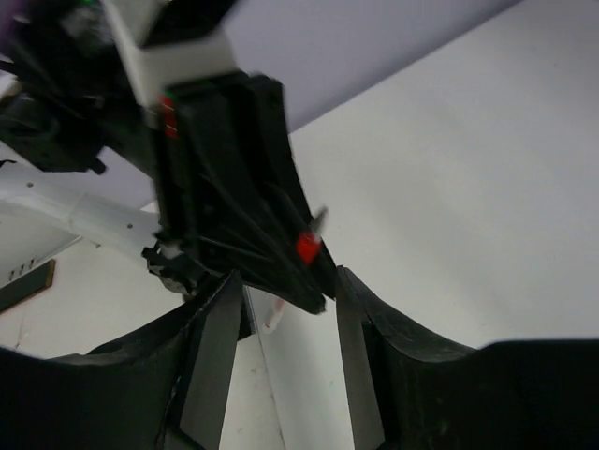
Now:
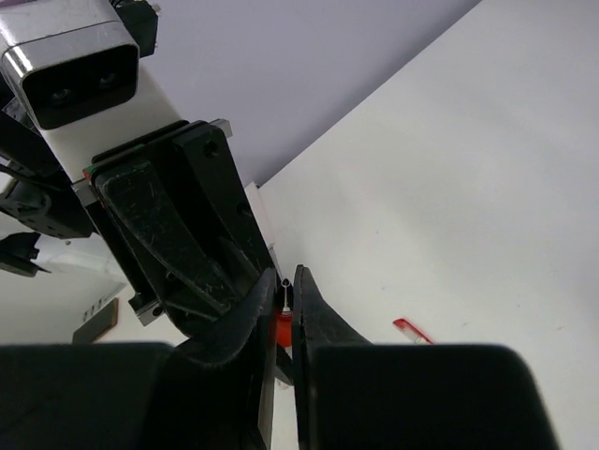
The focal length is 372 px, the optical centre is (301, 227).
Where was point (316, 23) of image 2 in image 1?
[320, 19]
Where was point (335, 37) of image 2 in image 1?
[334, 36]
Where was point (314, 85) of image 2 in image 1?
[305, 77]
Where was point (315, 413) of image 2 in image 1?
on the gripper
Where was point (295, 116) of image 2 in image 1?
hidden
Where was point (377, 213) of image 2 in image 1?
[348, 207]
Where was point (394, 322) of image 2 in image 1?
hidden
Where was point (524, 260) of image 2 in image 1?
[471, 265]
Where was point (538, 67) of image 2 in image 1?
[506, 105]
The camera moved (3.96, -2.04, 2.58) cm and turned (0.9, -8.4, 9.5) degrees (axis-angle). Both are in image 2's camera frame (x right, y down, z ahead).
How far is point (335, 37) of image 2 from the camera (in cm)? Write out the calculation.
In image 1: (334, 36)
Lens distortion: small
With the camera's turn undone = (334, 36) rotated by (-0.9, 8.4, -9.5) degrees = (357, 33)
Parallax in x = 357 - 335 = 22 px
Pixels from centre = 357 - 301 = 56 px
Depth = (focal length * move right - pixels from centre * move ahead) / parallax = (372 * 3.96 - 56 * 2.58) / 22 = (1473.12 - 144.48) / 22 = 1328.64 / 22 = 60.4 cm
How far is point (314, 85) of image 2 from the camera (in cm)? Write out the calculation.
In image 1: (305, 77)
Lens distortion: small
With the camera's turn undone = (305, 77) rotated by (-0.9, 8.4, -9.5) degrees = (335, 80)
Parallax in x = 335 - 314 = 21 px
Pixels from centre = 335 - 301 = 34 px
Depth = (focal length * move right - pixels from centre * move ahead) / parallax = (372 * 3.96 - 34 * 2.58) / 21 = (1473.12 - 87.72) / 21 = 1385.4 / 21 = 66.0 cm
